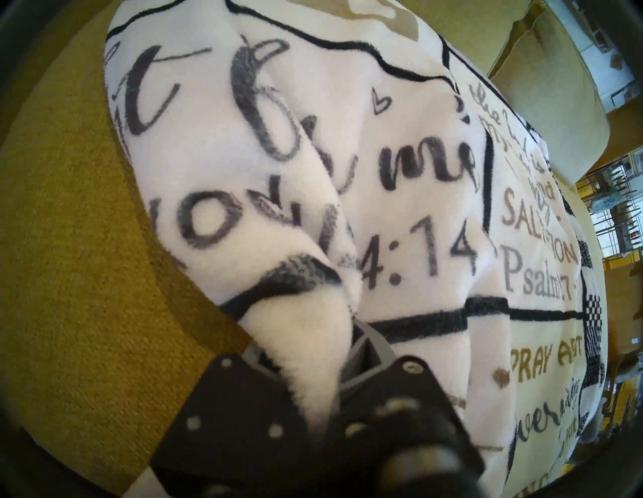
the surface at (270, 410) depth value = 61 mm
the surface at (233, 363) vs the surface at (490, 182) nearer = the surface at (233, 363)
the surface at (235, 243) range from camera = 75 mm
the surface at (388, 315) z-depth = 112 mm
depth to the surface at (395, 96) = 141 mm
point-to-point distance the surface at (270, 410)–the surface at (235, 243) = 49 mm
